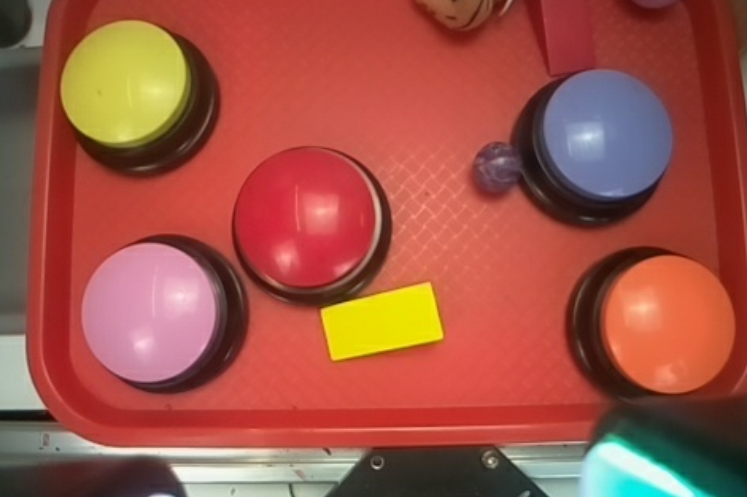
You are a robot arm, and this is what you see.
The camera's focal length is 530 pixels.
Return the name of the smaller real object: the tiny dark purple bumpy ball or the periwinkle domed button.
the tiny dark purple bumpy ball
Direction check: does moving the red plastic tray at (387, 407) to the periwinkle domed button mean going left or right in the image?
right
the move from the tiny dark purple bumpy ball at (495, 167) to the periwinkle domed button at (601, 134) in camera left/right, up/down, forward/back?
right 5.4 centimeters / up 1.6 centimeters / back 0.8 centimeters
To drag the tiny dark purple bumpy ball across to the red plastic tray at (387, 407), does it go up or down in the image?
down
